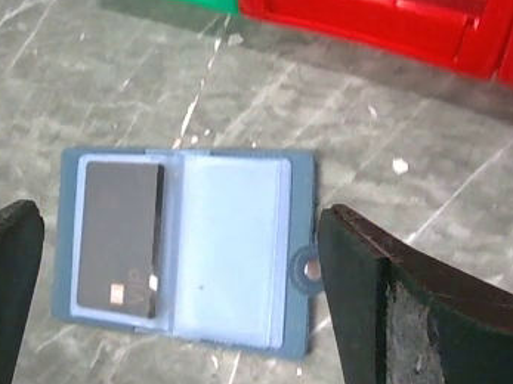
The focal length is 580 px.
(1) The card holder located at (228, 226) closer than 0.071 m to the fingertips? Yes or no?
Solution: no
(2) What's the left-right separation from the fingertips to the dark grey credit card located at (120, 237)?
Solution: left: 0.044 m
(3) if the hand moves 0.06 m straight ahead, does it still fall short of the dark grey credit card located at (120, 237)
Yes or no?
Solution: yes
